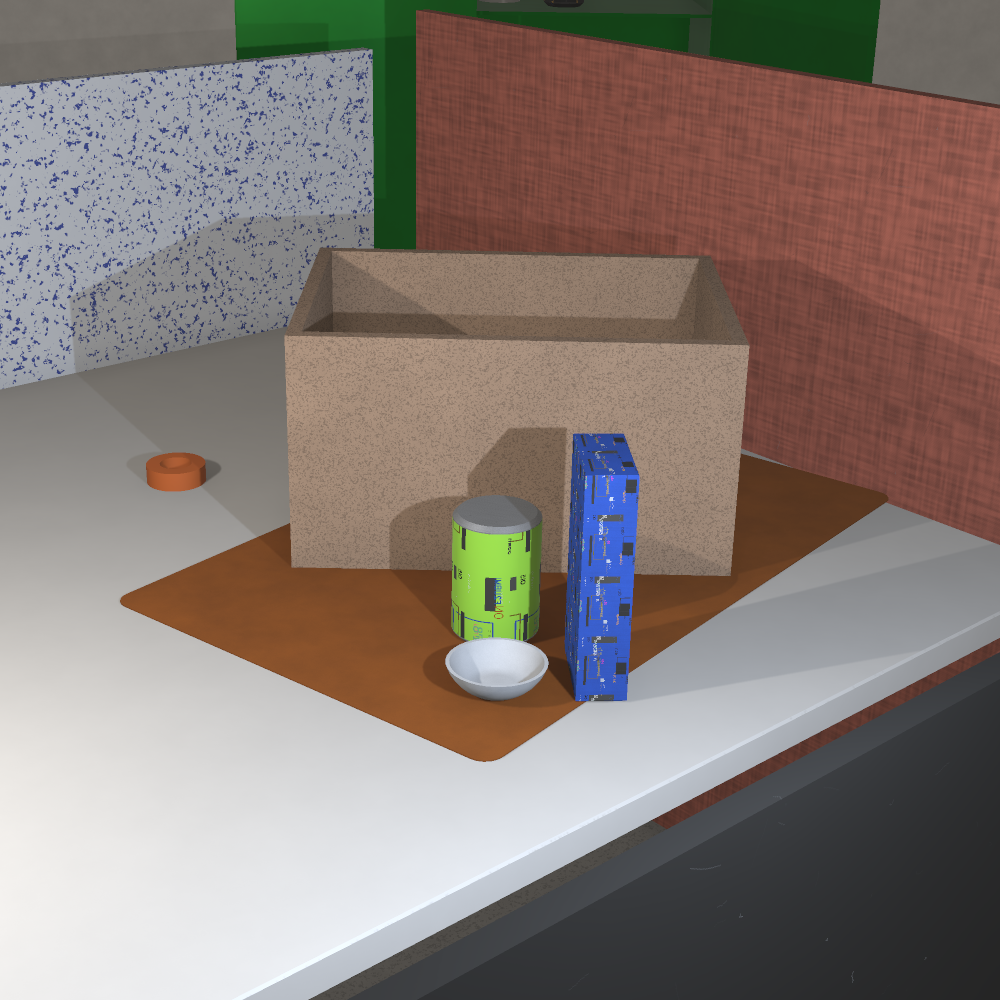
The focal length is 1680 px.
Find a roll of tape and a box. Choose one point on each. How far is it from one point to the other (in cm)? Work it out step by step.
Roll of tape: at (176, 472), depth ≈ 168.4 cm
Box: at (601, 566), depth ≈ 126.8 cm
Difference in the image plane ≈ 40.9 cm
Depth difference = 168.4 - 126.8 = 41.6 cm
Straight-line distance = sqrt(difference in the image plane^2 + depth difference^2) = sqrt(40.9^2 + 41.6^2) = 58.3 cm
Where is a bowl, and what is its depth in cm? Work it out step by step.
Pixel: (496, 667)
Edges: (448, 669), (546, 669)
Size in the image = 546 - 448 = 98 px
True size ≈ 7.7 cm
Depth = focal length * true size / size in the image = 1680 * 7.7 / 98 = 132.0 cm
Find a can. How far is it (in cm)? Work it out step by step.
Pixel: (496, 568)
Edges: (496, 637), (497, 495)
Size in the image = sqrt((497 - 496)^2 + (637 - 495)^2) = 142 px
True size ≈ 11.8 cm
Depth = focal length * true size / size in the image = 1680 * 11.8 / 142 = 139.6 cm
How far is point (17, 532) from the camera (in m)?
1.588
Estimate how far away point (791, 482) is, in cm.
174.0
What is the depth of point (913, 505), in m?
1.799
